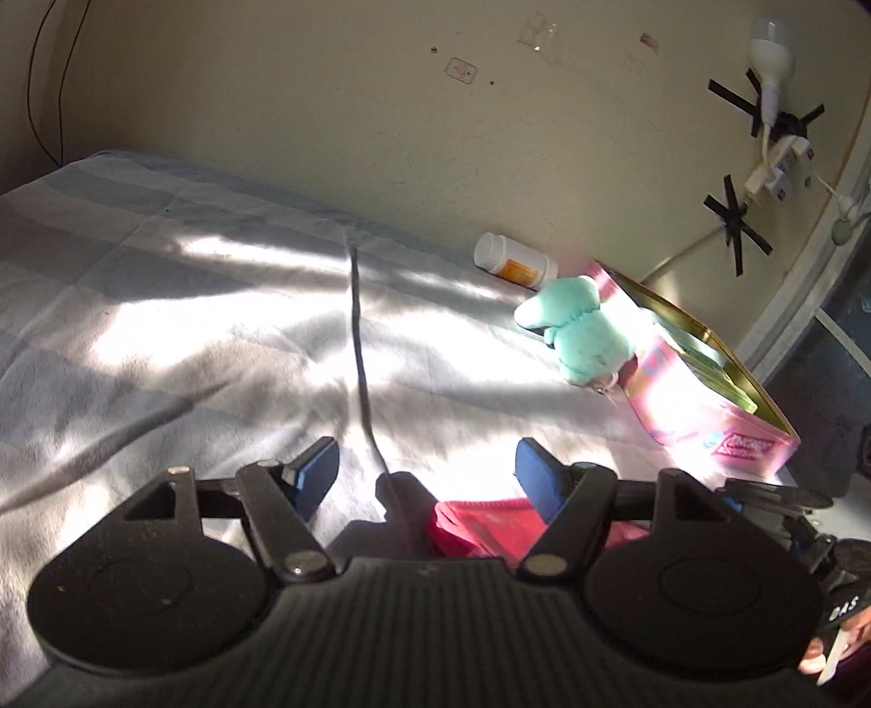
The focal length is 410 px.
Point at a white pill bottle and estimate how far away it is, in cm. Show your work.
Pixel: (515, 262)
Edge pixels: (507, 282), (523, 243)
Size in pixels = sqrt((523 - 507)^2 + (282 - 243)^2) = 42 px
Real size ≈ 5.3 cm
Distance from the camera = focal length * real size / size in pixels = 410 * 5.3 / 42 = 51.7 cm
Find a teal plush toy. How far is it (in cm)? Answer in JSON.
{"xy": [583, 333], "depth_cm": 34.4}
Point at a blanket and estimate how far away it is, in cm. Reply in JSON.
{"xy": [191, 327], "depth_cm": 21.2}
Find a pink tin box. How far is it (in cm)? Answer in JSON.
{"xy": [703, 403], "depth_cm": 30.2}
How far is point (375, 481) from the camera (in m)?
0.187
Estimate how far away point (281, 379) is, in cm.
21.4
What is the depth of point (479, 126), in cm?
42.7
